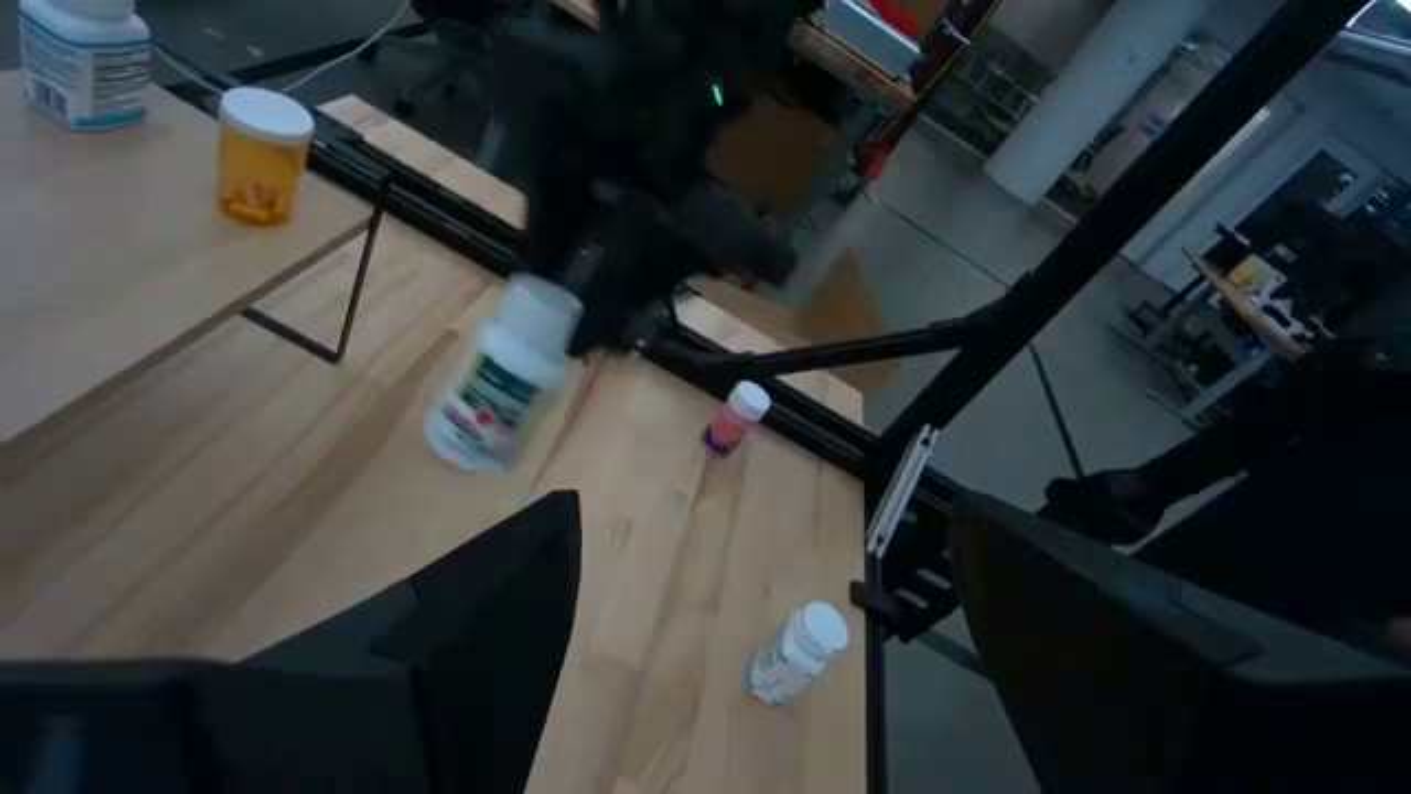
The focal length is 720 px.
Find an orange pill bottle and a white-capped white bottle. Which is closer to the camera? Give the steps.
Orange pill bottle: pixel (267, 122), depth ≈ 39.2 cm
White-capped white bottle: pixel (790, 660), depth ≈ 52.5 cm
Compare the depths: 39.2 < 52.5
Closer to the camera: orange pill bottle
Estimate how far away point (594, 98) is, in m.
0.27
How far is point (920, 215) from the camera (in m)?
4.96
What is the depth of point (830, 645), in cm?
51.9
